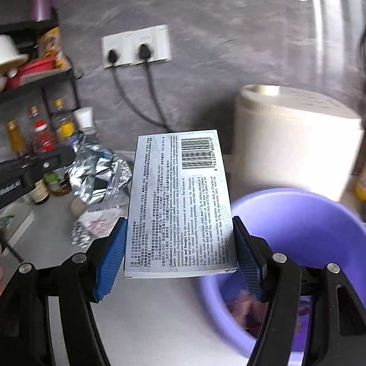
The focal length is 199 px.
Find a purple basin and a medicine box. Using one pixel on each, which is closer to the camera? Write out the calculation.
Purple basin: at (340, 221), depth: about 17.2 cm
Medicine box: at (179, 205), depth: about 11.6 cm
Depths: 11.6 < 17.2
Answer: medicine box
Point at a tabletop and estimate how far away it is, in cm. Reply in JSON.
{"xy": [146, 308], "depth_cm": 24.6}
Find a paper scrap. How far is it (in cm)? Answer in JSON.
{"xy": [96, 221], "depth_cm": 36.3}
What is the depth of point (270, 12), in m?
0.283
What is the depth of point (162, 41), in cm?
37.6
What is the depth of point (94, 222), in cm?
36.0
